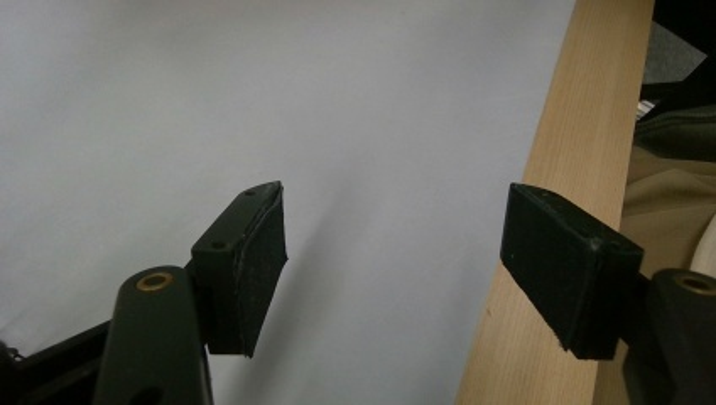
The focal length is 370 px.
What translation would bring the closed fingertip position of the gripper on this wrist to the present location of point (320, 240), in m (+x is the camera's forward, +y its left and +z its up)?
(0.046, 0.026, -0.010)

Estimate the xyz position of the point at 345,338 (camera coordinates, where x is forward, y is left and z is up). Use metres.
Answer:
(0.148, 0.004, -0.056)

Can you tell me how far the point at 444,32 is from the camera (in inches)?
8.38

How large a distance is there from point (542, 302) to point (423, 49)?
162 mm

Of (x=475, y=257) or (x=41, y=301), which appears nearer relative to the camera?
(x=41, y=301)

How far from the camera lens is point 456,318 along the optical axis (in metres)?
0.161

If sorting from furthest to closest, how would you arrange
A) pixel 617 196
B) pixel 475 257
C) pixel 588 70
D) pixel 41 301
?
pixel 588 70 → pixel 617 196 → pixel 475 257 → pixel 41 301

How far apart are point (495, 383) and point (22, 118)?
9.14 inches

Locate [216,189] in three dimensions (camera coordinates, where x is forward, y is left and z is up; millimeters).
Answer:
(156, 59, 5)

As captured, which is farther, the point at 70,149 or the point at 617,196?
the point at 617,196

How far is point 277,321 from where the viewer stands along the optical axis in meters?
0.145

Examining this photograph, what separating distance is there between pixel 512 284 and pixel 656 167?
0.544 ft

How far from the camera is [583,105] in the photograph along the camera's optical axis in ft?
0.802

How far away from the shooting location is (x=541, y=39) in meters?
0.229

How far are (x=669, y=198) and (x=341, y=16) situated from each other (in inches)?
9.13

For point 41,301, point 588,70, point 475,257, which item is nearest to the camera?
point 41,301

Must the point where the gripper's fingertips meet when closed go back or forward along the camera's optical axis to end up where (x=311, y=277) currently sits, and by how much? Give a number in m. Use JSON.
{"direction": "forward", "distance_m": 0.041}

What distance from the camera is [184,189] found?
153 millimetres

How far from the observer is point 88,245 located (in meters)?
0.139

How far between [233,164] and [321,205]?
0.042 m

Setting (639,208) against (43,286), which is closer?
(43,286)

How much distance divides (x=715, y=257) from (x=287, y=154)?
0.232 metres

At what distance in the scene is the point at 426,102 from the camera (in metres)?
0.194

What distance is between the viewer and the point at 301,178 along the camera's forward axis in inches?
6.52

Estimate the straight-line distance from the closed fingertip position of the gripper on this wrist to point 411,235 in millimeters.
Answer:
58

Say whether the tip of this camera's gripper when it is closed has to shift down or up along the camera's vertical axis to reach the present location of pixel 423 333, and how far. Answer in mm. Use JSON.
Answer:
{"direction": "down", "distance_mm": 49}

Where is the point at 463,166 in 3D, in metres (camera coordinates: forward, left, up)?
(0.186, -0.055, 0.018)
